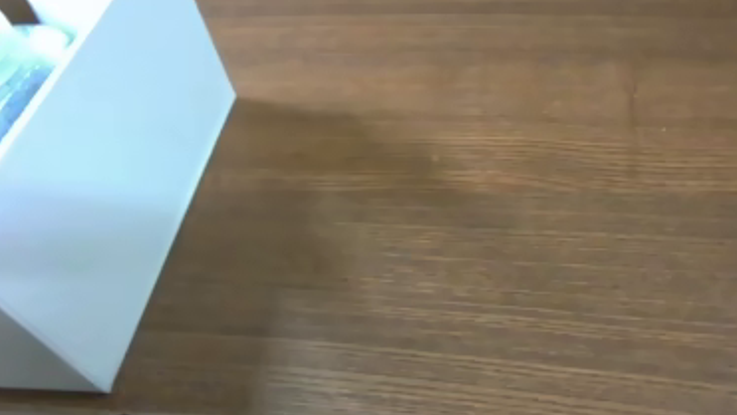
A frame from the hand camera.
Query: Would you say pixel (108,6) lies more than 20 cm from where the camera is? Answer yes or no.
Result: yes
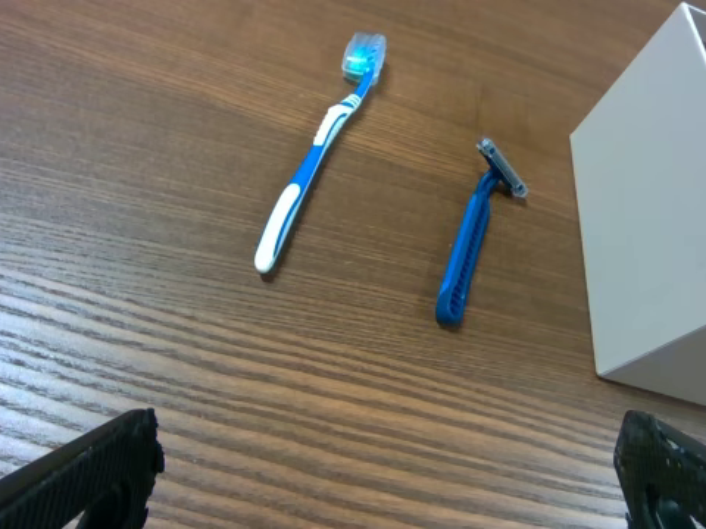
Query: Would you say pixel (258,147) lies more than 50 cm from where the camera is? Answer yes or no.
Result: no
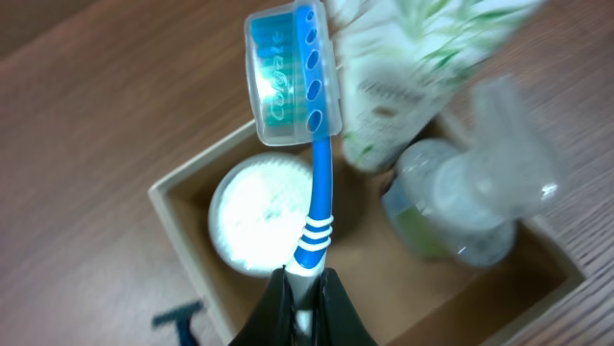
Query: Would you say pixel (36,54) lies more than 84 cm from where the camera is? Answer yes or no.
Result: no
